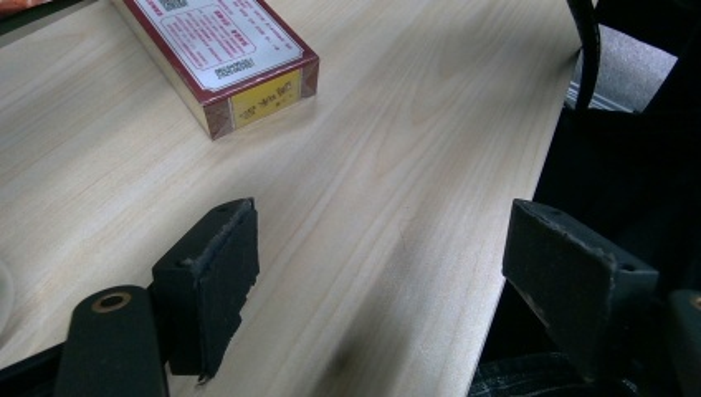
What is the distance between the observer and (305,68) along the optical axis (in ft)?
0.543

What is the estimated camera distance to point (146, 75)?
176mm

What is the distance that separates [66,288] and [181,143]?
7.1cm

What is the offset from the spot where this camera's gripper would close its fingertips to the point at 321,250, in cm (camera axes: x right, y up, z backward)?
(-2.1, -1.4, -3.2)

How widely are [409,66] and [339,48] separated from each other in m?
0.042

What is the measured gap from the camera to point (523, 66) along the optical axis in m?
0.225

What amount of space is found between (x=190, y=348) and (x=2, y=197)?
12.8 centimetres

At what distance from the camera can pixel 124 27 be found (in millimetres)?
190

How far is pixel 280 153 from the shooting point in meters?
0.166

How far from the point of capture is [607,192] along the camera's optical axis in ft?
0.878

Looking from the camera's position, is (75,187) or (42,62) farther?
(42,62)

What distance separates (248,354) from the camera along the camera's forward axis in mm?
124

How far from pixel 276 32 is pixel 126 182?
96mm

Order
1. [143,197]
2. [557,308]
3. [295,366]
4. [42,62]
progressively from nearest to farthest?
1. [557,308]
2. [295,366]
3. [143,197]
4. [42,62]

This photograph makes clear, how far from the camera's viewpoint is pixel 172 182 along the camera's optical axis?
0.493 feet

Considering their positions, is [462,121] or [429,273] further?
[462,121]

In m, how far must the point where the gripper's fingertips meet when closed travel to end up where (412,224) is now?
0.048

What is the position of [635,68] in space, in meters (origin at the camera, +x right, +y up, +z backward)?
(1.081, 0.494, -1.351)

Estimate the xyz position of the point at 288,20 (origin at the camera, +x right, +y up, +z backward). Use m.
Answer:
(-0.037, 0.106, -0.213)

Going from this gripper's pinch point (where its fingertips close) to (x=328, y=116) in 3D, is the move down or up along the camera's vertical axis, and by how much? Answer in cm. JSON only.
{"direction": "up", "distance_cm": 4.9}

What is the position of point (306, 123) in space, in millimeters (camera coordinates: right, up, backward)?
(-22, 37, -177)

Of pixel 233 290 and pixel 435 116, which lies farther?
pixel 435 116

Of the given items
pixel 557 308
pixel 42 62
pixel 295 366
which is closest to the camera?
pixel 557 308

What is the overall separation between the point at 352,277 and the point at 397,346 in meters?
0.030

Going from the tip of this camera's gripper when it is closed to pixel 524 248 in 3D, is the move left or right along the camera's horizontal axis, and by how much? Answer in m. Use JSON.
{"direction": "right", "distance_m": 0.034}

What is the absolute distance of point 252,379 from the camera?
12.0 centimetres

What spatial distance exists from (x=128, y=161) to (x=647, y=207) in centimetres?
31.9
